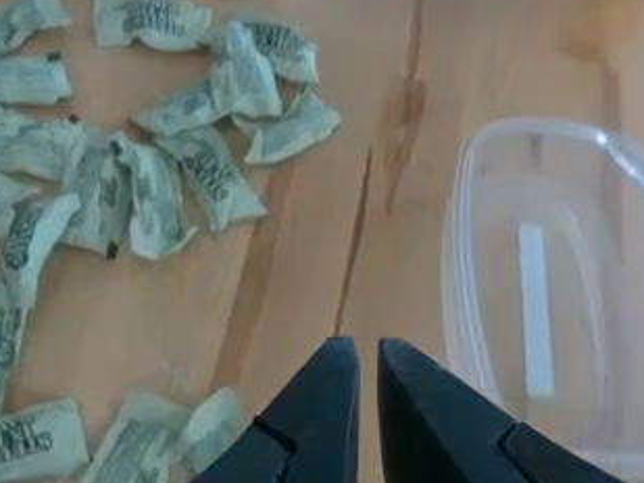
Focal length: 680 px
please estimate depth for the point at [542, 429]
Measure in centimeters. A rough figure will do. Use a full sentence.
Measured from the camera, the point at [542, 429] is 28 cm away.

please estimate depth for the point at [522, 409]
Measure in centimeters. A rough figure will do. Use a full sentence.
Measured from the camera, the point at [522, 409] is 28 cm away.

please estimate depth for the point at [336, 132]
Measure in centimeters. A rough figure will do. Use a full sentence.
Measured from the camera, the point at [336, 132] is 33 cm away.

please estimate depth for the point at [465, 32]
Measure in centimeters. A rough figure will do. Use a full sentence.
Measured from the camera, the point at [465, 32] is 37 cm away.

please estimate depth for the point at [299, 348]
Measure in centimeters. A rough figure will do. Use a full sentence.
Measured from the camera, the point at [299, 348] is 27 cm away.

